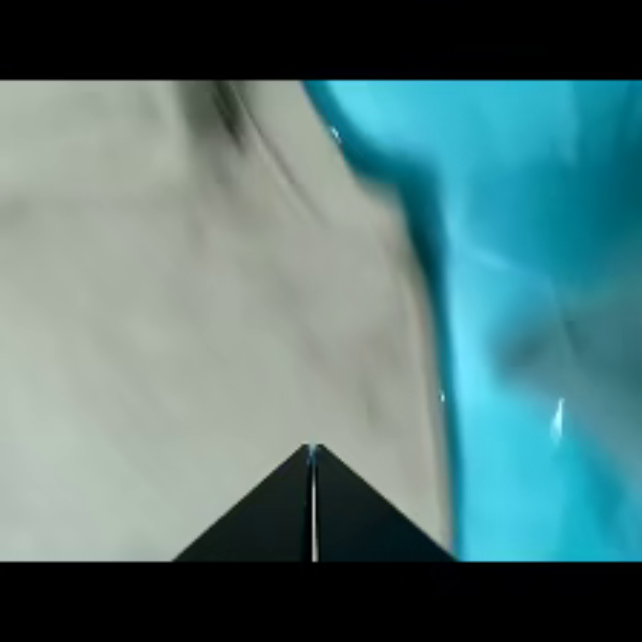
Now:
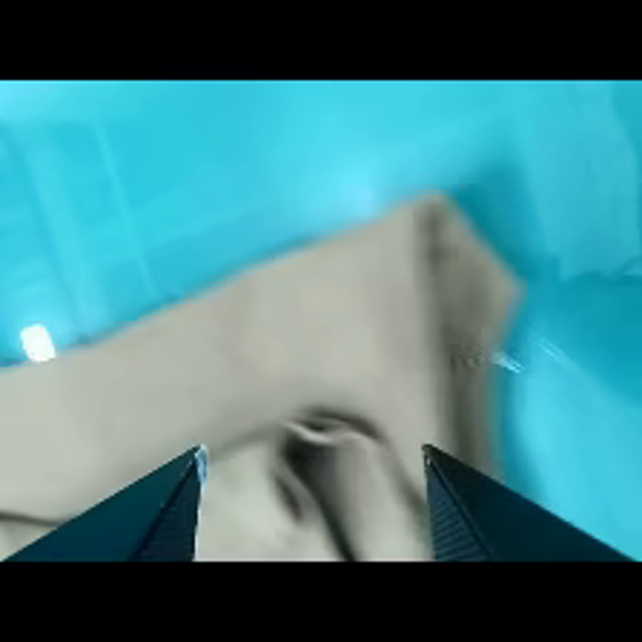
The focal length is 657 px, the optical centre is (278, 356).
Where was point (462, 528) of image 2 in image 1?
on the gripper
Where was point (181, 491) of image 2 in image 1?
on the gripper
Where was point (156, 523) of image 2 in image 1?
on the gripper
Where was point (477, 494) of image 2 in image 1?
on the gripper
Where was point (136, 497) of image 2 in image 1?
on the gripper
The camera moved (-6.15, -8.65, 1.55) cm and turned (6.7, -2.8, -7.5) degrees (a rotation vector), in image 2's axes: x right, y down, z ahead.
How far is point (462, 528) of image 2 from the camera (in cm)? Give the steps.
Match in image 1: it moves with the camera, so can't triangulate
Depth ≈ 13.4 cm
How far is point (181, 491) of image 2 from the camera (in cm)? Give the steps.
Match in image 1: it moves with the camera, so can't triangulate
Depth ≈ 14.4 cm
